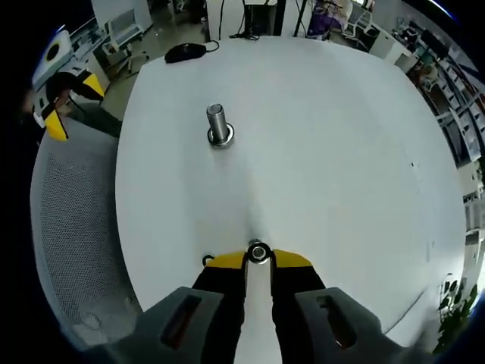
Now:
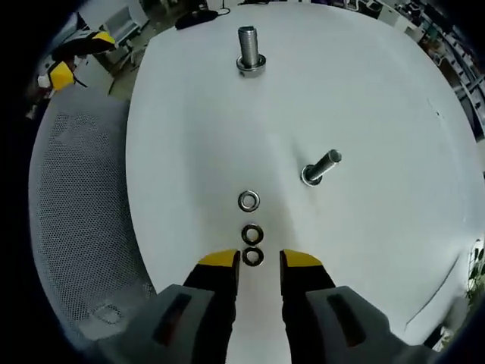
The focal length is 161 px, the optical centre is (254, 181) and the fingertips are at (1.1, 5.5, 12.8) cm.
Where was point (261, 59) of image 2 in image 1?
[230, 131]
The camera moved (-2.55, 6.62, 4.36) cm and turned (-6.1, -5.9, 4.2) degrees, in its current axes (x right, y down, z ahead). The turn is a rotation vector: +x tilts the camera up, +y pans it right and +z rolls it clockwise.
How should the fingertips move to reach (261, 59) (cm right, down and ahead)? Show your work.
Match in image 1: (230, 131)
Lens distortion: too large to triangulate
Depth: about 15.4 cm
Right of the camera: about 0.8 cm
Down from the camera: about -14.8 cm
From the fingertips = (right, down, depth) - fingertips = (0.8, -14.8, 15.4) - (1.1, 5.5, 12.8) = (-0.3, -20.3, 2.6) cm
Between the fingers? no
